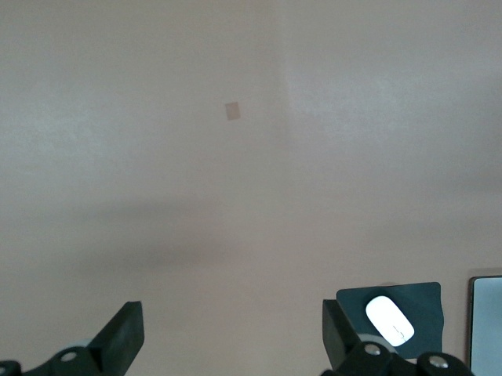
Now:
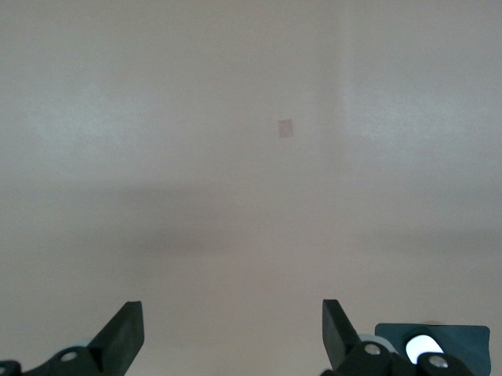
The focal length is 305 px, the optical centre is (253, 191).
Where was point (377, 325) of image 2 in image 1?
[338, 291]
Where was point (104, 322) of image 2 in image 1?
[76, 315]
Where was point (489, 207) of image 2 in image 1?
[429, 170]
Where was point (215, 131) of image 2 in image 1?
[166, 119]
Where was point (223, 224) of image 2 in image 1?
[182, 208]
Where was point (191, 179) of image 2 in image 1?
[148, 167]
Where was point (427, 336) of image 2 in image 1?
[385, 297]
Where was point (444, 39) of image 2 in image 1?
[371, 16]
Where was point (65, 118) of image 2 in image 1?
[17, 117]
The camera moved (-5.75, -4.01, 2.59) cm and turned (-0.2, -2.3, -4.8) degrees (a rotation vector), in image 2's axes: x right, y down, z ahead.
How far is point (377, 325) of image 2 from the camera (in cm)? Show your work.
Same point in image 1: (338, 291)
Lens distortion: small
With the camera's turn undone = (338, 291) rotated by (0.2, 2.3, 4.8) degrees = (342, 298)
Shift in x = 342 - 377 = -35 px
Pixels from centre = 342 - 253 = 89 px
Depth = (focal length * move right - pixels from centre * move ahead) / shift = (305 * (-5.75) - 89 * 2.59) / (-35) = (-1753.75 - 230.51) / (-35) = -1984.26 / (-35) = 56.7 cm
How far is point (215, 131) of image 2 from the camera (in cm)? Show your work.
Same point in image 1: (166, 119)
Lens distortion: small
With the camera's turn undone = (166, 119) rotated by (0.2, 2.3, 4.8) degrees = (185, 112)
Shift in x = 185 - 215 = -30 px
Pixels from centre = 185 - 253 = -68 px
Depth = (focal length * move right - pixels from centre * move ahead) / shift = (305 * (-5.75) - (-68) * 2.59) / (-30) = (-1753.75 - (-176.12)) / (-30) = -1577.63 / (-30) = 52.6 cm
